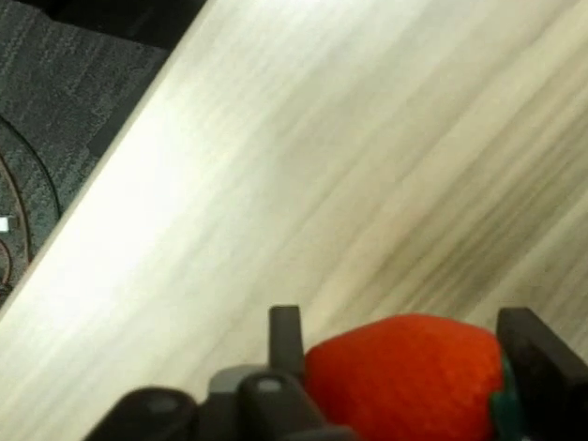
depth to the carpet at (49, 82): 1315 mm
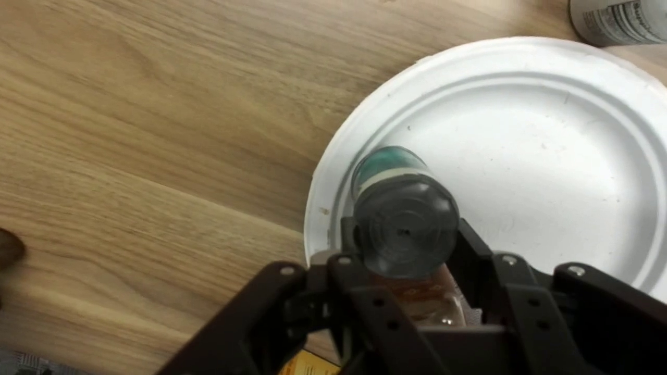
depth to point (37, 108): 225 mm
